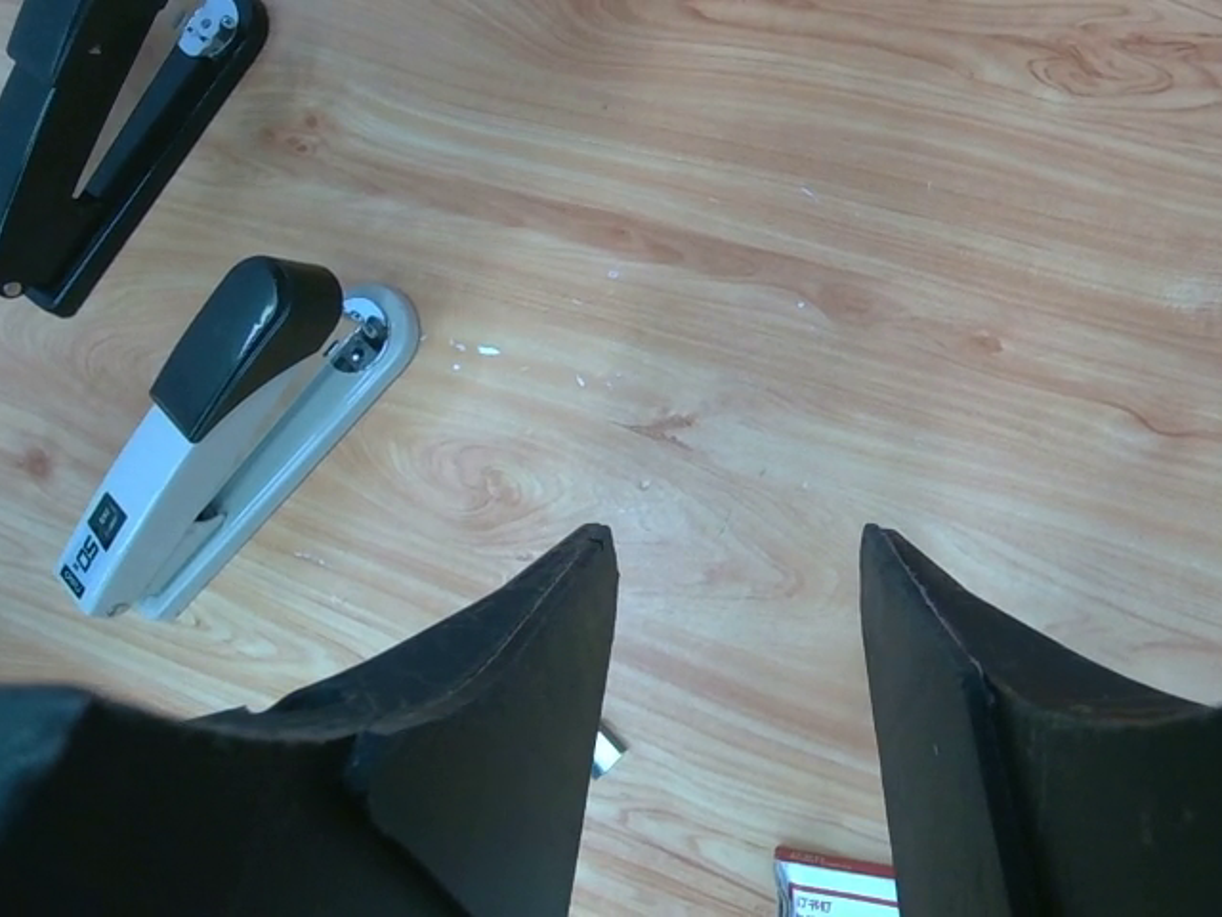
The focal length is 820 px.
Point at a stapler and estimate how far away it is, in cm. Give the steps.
Pixel: (291, 354)
Endpoints: (71, 593), (342, 292)
Span in the image = sqrt((342 - 71)^2 + (593 - 292)^2) = 405 px
Physical span ≈ 14.2 cm
Distance = focal length * physical span / span in the image = 820 * 14.2 / 405 = 28.8 cm
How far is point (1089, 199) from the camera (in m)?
0.27
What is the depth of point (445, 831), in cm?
6.6
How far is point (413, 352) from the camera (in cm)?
30.4
